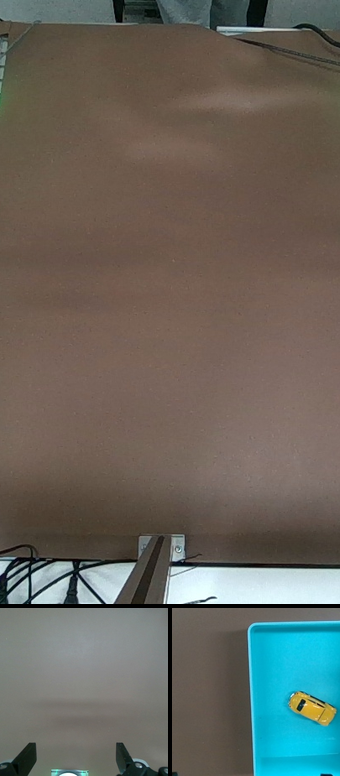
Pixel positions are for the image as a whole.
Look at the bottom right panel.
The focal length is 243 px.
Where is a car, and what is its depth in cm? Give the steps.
Pixel: (312, 708)
Endpoints: (290, 697), (333, 718)
Apparent span = sqrt((333 - 290)^2 + (718 - 697)^2) = 48 px
Real span: about 10.7 cm
Distance = focal length * real span / apparent span = 243 * 10.7 / 48 = 54.2 cm
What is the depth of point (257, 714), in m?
0.54
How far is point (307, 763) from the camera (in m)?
0.55
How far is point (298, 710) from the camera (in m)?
0.52
